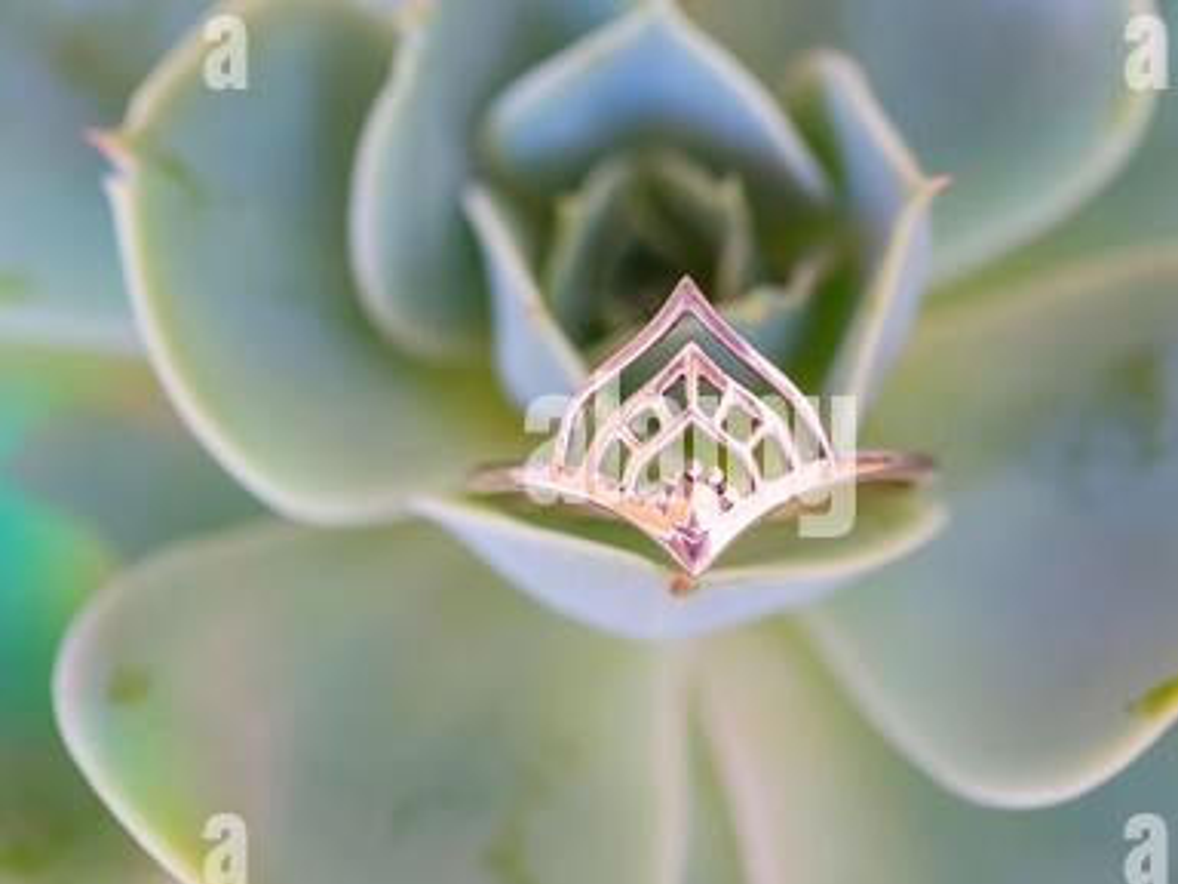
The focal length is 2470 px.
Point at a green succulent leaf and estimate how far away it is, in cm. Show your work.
Pixel: (378, 735)
Opposite edges: (65, 655), (679, 802)
Apparent size = √((679 - 65)² + (802 - 655)²) = 631 px
True size ≈ 2.8 cm
Distance = focal length · true size / apparent size = 2470 · 2.8 / 631 = 11.0 cm
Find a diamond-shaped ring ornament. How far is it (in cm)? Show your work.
Pixel: (716, 428)
Opposite edges: (483, 471), (931, 465)
Apparent size = √((931 - 483)² + (471 - 465)²) = 448 px
True size ≈ 1.9 cm
Distance = focal length · true size / apparent size = 2470 · 1.9 / 448 = 10.5 cm
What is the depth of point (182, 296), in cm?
10.2
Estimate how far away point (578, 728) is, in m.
0.110
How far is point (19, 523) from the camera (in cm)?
11.2
